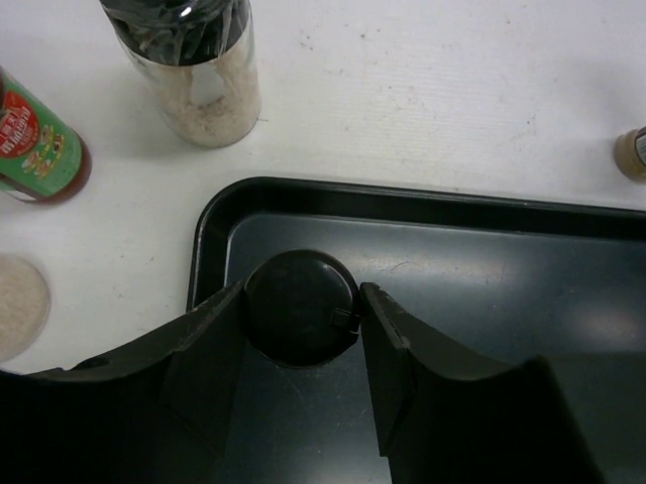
The front-to-back separation from the short black-lidded spice jar at pixel <294, 325> back to point <631, 212> is 11 cm.
Between point <563, 142> and point <228, 449>, the one closer to the camera is point <228, 449>.
Going straight from the flat black tray at pixel <485, 262> to point <563, 142> covers 11 cm.
From the viewpoint of this photo, the flat black tray at pixel <485, 262> is 26 cm away.
